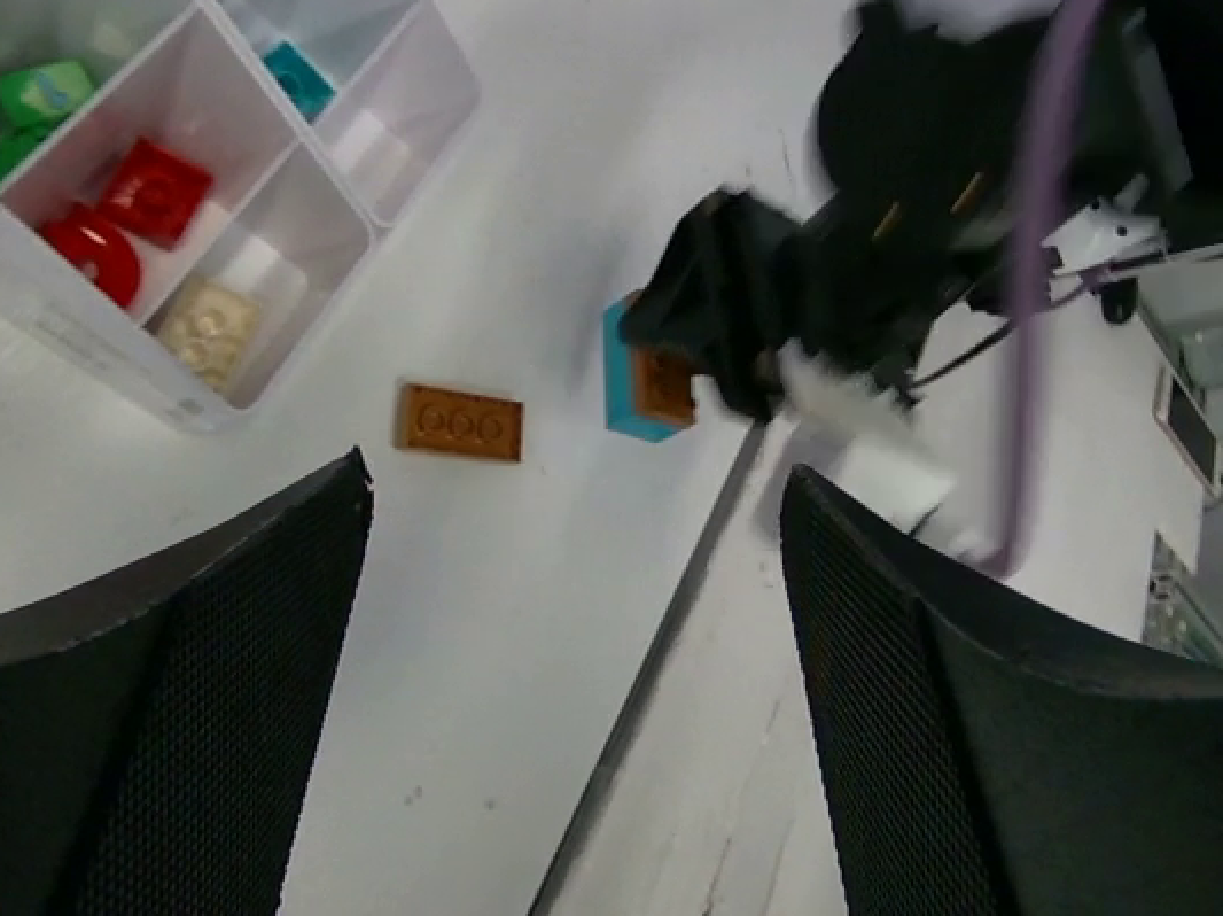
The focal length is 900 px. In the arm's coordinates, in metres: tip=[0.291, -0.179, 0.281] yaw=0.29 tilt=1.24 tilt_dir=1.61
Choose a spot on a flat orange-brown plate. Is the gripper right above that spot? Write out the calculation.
Flat orange-brown plate: at (460, 421)
Going straight down, the gripper lands at: (201, 560)
Error right in the picture ~ 0.111 m
Error up in the picture ~ 0.073 m
Picture right, in the arm's axes = (cos(yaw), sin(yaw)) = (cos(0.29), sin(0.29)) = (0.958, 0.286)
Picture up, in the arm's axes = (-sin(yaw), cos(yaw)) = (-0.286, 0.958)
Move = error right * picture right + error up * picture up = 0.111 * (0.958, 0.286) + 0.073 * (-0.286, 0.958) = (0.085, 0.102) m
Goal = tip + move = (0.291, -0.179) + (0.085, 0.102) = (0.376, -0.077) m
Length of the move = sqrt(0.085**2 + 0.102**2) = 0.133 m
Lined up (within 0.02 m)? 0.133 >= 0.02, so no
